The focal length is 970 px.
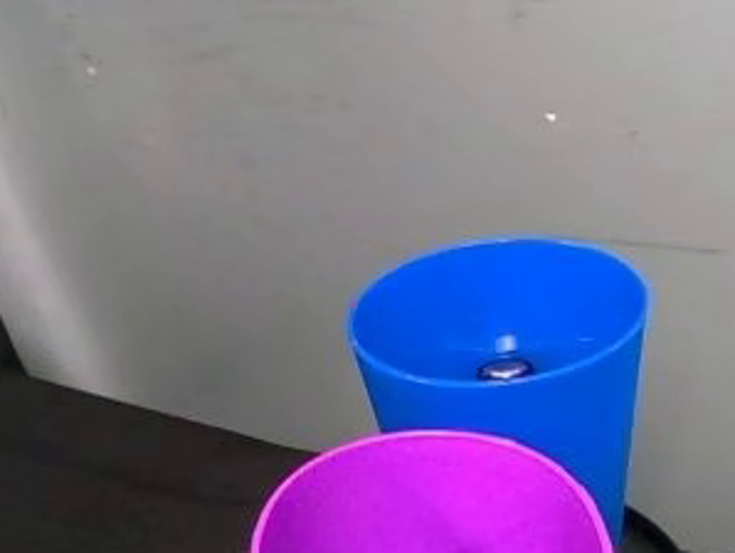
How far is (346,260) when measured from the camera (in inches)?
31.32

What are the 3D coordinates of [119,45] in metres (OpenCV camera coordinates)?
(-0.202, -0.189, 0.789)

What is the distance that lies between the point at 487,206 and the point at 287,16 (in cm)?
19.7

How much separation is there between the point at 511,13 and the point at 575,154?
10.1 cm

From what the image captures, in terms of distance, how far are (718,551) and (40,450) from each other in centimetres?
54.7

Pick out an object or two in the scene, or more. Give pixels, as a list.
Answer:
- blue cup [501,346]

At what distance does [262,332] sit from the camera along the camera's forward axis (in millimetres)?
901

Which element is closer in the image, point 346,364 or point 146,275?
point 346,364

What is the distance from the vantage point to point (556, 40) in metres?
0.603

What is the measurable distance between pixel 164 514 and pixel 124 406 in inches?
3.63

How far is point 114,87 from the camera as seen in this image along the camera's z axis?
0.817 meters

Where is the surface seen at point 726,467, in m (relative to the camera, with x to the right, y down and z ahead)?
(0.266, 0.142, 0.723)

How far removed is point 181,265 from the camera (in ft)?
2.969

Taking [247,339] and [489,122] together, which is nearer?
[489,122]

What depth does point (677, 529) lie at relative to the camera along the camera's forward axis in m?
0.784

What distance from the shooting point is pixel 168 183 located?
2.790 ft

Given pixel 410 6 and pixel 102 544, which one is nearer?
pixel 102 544

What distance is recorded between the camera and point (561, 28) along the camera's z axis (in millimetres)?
598
